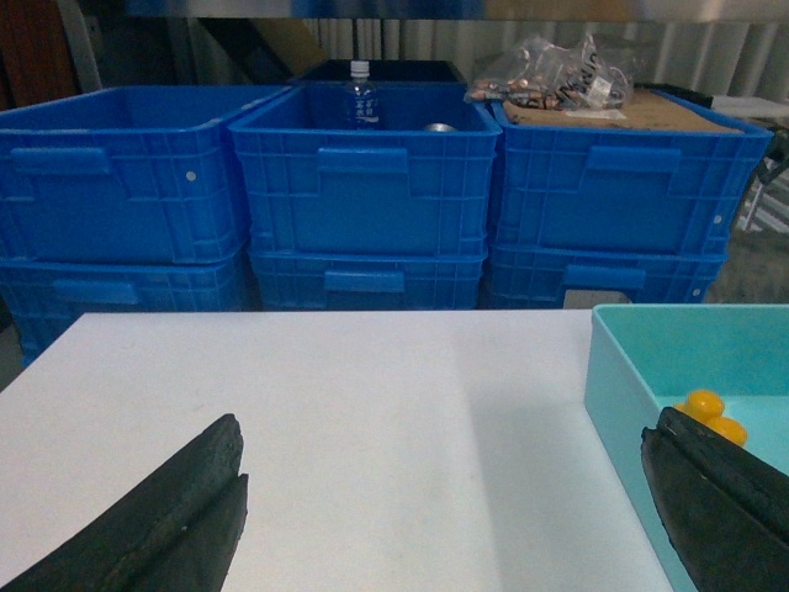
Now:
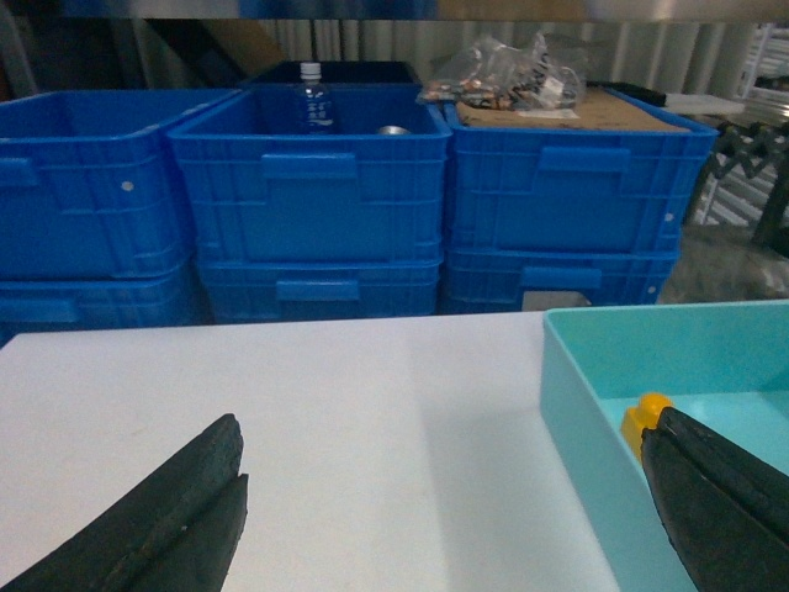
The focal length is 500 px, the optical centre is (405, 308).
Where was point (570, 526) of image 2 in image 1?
[616, 516]
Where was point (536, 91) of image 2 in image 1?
[584, 91]
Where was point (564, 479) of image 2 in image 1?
[609, 471]
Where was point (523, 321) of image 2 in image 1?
[567, 317]
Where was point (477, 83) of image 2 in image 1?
[524, 82]
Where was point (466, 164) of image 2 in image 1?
[514, 162]
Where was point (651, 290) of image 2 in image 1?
[696, 292]
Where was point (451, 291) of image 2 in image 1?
[493, 287]
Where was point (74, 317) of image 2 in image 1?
[135, 299]
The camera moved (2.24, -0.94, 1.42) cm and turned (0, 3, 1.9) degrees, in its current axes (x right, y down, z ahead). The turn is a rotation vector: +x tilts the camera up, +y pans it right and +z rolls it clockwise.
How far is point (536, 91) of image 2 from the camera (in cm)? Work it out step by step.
In image 1: (584, 91)
Lens distortion: small
Without the rotation = (584, 91) rotated by (0, -3, -1.9) degrees = (548, 89)
Shift in x = 548 − 536 = 12 px
Pixels from centre = 548 − 405 = 143 px
Depth = (focal length × move right − pixels from centre × move ahead) ÷ shift = (500 × 2.24 − 143 × 1.42) ÷ 12 = (1120 − 203.06) ÷ 12 = 916.94 ÷ 12 = 76.4 cm
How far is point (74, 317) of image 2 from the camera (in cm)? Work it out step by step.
In image 1: (135, 299)
Lens distortion: small
Without the rotation = (135, 299) rotated by (0, -3, -1.9) degrees = (100, 308)
Shift in x = 100 − 74 = 26 px
Pixels from centre = 100 − 405 = -305 px
Depth = (focal length × move right − pixels from centre × move ahead) ÷ shift = (500 × 2.24 − (-305) × 1.42) ÷ 26 = (1120 − (-433.1)) ÷ 26 = 1553.1 ÷ 26 = 59.7 cm
